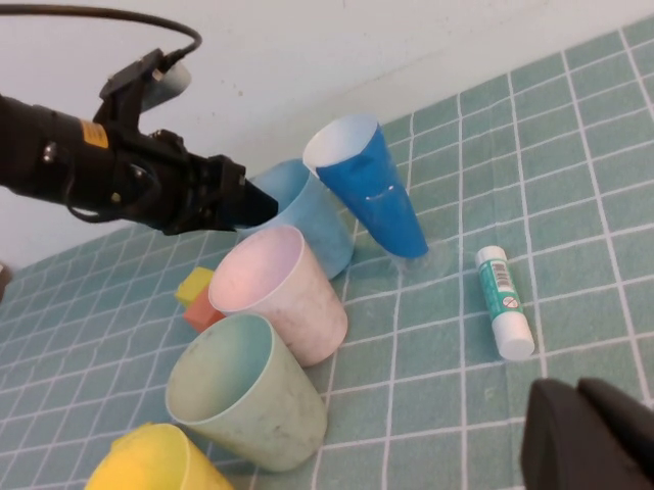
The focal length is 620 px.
<question>How far do you reckon the spot at (262, 406) is from the spot at (152, 337), in inches? Use a full sentence.</question>
<answer>The direct distance between the spot at (262, 406) and the spot at (152, 337) works out to 10.6 inches.</answer>
<question>Of the spot at (144, 141) and the spot at (601, 124), which one is farther from the camera? Use a full sentence.</question>
<answer>Of the spot at (601, 124) and the spot at (144, 141), the camera is farther from the spot at (601, 124).</answer>
<question>How far does the camera sit from the spot at (152, 251), in inches? Use a full sentence.</question>
<answer>From the viewpoint of this photo, the spot at (152, 251) is 28.0 inches away.</answer>
<question>Is the spot at (386, 423) less than 7 inches from the camera? Return a boolean.</question>
<answer>false</answer>
<question>Looking at this photo, what's the depth of the spot at (262, 406), in inches? Use a full sentence.</question>
<answer>Along the camera's viewing axis, the spot at (262, 406) is 13.8 inches out.</answer>
